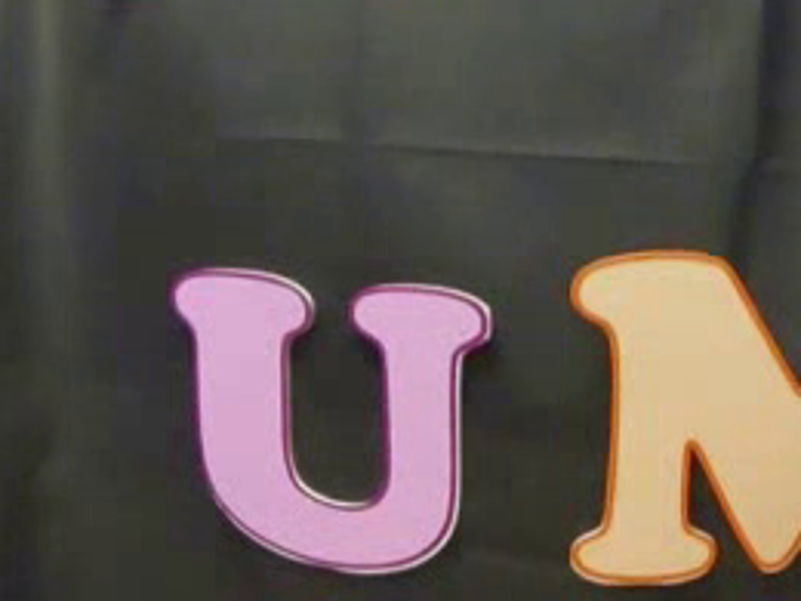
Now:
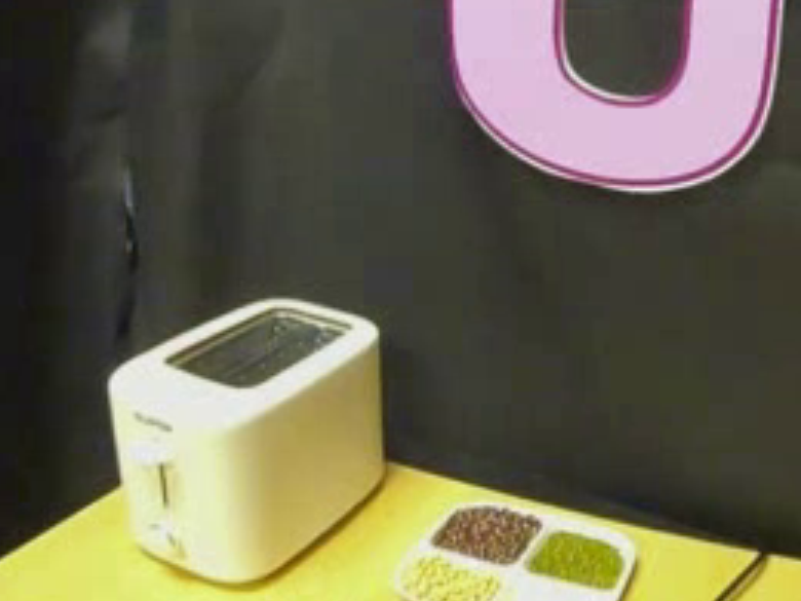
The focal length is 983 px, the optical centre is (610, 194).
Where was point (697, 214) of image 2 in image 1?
[414, 586]
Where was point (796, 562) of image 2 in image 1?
out of view
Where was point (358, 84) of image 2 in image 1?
[128, 480]
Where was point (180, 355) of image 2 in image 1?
out of view
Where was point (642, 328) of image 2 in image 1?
out of view
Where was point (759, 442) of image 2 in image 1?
out of view
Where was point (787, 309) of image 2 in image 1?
out of view
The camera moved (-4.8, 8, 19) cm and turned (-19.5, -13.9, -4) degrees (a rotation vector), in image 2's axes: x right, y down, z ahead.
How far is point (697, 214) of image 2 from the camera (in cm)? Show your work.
In image 1: (414, 586)
Lens distortion: too large to triangulate
Estimated depth: about 70.1 cm
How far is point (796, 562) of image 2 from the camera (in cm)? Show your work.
In image 1: out of view, so can't triangulate
Estimated depth: about 70.8 cm
